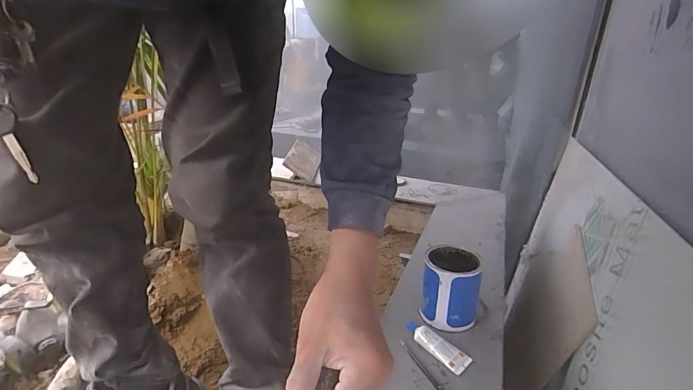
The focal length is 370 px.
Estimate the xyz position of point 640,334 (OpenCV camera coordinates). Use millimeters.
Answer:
(477, 227, 596)

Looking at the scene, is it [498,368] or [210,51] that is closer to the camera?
[210,51]

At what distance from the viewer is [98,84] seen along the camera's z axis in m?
0.430

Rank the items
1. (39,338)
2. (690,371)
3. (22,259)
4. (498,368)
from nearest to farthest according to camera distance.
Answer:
1. (690,371)
2. (498,368)
3. (39,338)
4. (22,259)

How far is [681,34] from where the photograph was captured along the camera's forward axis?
26.77 inches

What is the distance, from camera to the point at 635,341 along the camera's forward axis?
23.82 inches

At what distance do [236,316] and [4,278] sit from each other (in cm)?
97.2

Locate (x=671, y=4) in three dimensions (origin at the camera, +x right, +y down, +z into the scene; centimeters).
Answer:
(66.5, -39.0, 75.2)

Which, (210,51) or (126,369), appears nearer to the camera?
(210,51)

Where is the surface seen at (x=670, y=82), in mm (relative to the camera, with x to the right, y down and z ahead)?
(644, -224, 731)

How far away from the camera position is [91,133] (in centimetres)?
42.8

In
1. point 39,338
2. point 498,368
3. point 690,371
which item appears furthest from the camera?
point 39,338

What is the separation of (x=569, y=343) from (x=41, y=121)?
39.65 inches

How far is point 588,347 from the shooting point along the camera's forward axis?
28.68 inches

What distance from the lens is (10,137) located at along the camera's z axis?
35.3 centimetres

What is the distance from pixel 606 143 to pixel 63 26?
1165 mm

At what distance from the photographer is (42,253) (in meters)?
0.419

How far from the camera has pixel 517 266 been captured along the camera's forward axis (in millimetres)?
1498

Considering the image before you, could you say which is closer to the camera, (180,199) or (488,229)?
(180,199)

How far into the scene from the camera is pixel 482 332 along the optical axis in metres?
0.662

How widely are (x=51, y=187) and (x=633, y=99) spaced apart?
3.653ft

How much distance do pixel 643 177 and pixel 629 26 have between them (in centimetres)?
47.6

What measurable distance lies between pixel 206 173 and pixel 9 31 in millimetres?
220
